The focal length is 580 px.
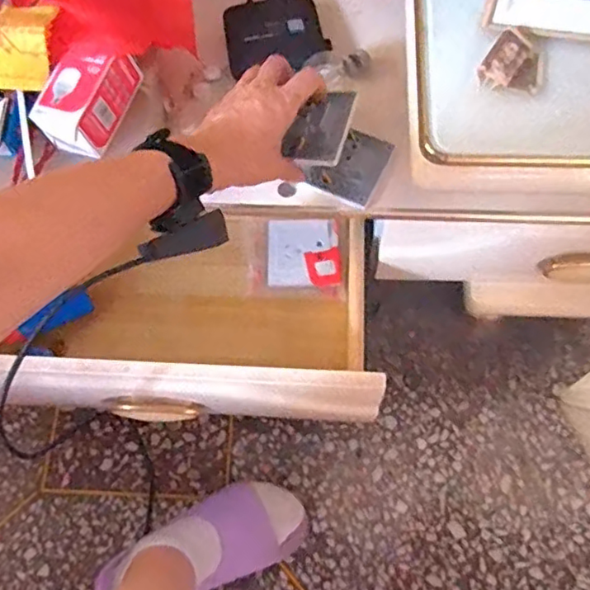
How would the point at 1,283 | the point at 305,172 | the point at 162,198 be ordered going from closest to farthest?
the point at 1,283, the point at 162,198, the point at 305,172

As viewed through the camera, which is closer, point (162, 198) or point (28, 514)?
point (162, 198)

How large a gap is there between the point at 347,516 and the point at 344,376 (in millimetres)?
306

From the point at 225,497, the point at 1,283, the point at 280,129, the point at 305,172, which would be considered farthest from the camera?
the point at 225,497

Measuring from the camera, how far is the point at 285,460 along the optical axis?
80.0 cm

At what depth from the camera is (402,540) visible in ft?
2.475

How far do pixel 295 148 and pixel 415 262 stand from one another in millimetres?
220

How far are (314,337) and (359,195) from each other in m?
0.189

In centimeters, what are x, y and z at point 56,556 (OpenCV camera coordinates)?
(-31.1, 34.2, 75.6)

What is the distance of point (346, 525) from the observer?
76.5cm

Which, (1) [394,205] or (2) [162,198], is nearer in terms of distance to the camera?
(2) [162,198]

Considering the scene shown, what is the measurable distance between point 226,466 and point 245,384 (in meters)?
0.281

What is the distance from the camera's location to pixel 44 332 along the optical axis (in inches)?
27.65

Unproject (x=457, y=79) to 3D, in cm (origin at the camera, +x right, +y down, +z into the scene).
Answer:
(14.3, -18.9, 50.7)

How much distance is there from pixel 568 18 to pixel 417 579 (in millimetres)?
649

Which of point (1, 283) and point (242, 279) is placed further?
point (242, 279)

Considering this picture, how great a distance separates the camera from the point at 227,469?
0.799 m

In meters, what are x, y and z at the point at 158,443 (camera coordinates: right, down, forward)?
(-0.193, 0.210, 0.816)

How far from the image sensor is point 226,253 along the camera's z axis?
2.387 feet

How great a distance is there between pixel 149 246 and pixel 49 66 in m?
0.220

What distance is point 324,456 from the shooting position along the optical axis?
80.1 centimetres

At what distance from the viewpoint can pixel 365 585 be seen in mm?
736

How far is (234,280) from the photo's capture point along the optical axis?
71.5cm
